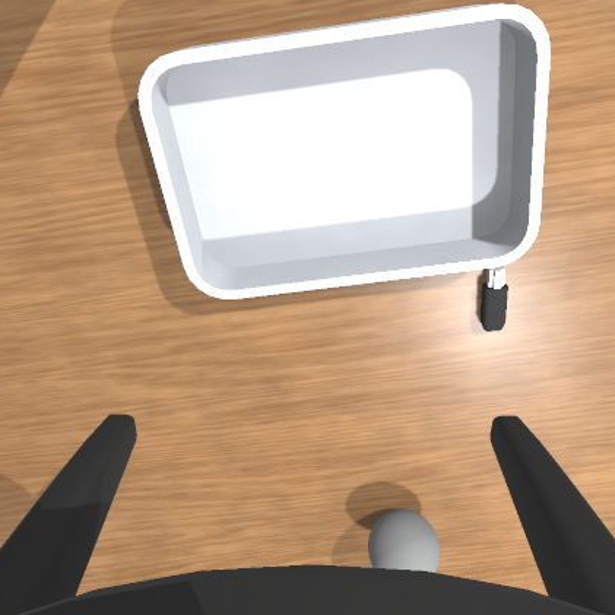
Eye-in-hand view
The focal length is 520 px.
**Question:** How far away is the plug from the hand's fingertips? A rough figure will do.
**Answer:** approx. 0.32 meters

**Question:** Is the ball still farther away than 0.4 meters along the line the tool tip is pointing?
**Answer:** no

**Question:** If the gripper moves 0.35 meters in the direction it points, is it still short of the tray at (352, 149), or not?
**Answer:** no

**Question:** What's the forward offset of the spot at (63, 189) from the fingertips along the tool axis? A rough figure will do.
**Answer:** approx. 0.27 meters

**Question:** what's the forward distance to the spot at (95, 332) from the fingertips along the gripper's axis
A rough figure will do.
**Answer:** approx. 0.28 meters

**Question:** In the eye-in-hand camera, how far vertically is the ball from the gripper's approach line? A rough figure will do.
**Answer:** down by 0.35 meters

